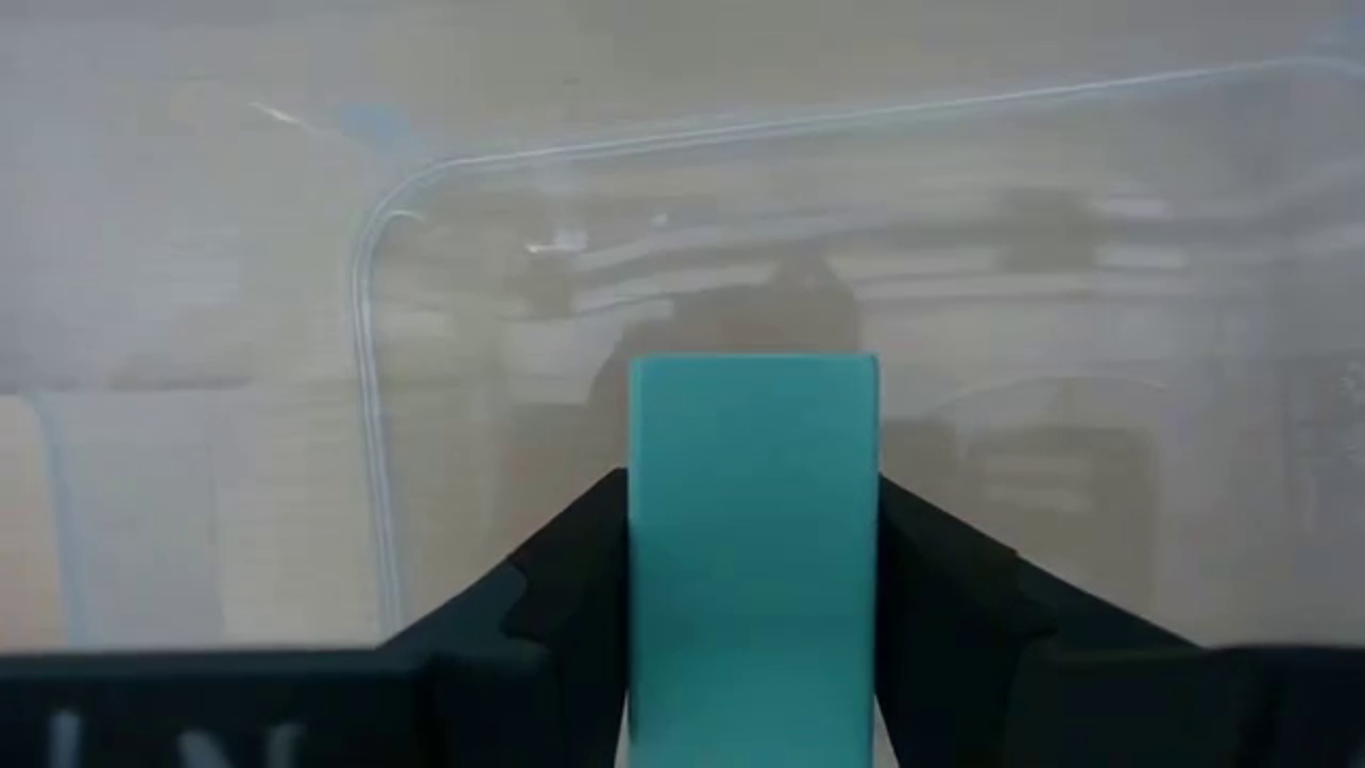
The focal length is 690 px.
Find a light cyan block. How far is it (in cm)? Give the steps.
Pixel: (751, 513)
Opposite edges: (630, 561), (875, 561)
Apparent size = 875 − 630 = 245 px
Actual size ≈ 2.9 cm
Distance from the camera = focal length × actual size / apparent size = 690 × 2.9 / 245 = 8.2 cm
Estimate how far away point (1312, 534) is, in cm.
11.2
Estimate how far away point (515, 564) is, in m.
0.071
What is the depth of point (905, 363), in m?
0.113
